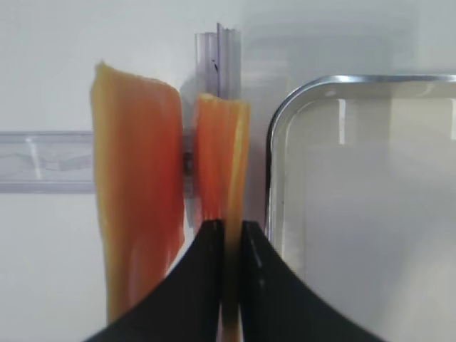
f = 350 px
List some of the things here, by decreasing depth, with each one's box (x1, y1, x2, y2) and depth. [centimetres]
1. clear plastic strip: [0, 131, 94, 193]; 20.0 cm
2. metal tray: [266, 76, 456, 341]; 18.8 cm
3. clear plastic strip: [196, 33, 219, 95]; 17.5 cm
4. clear plastic strip: [217, 24, 241, 99]; 17.4 cm

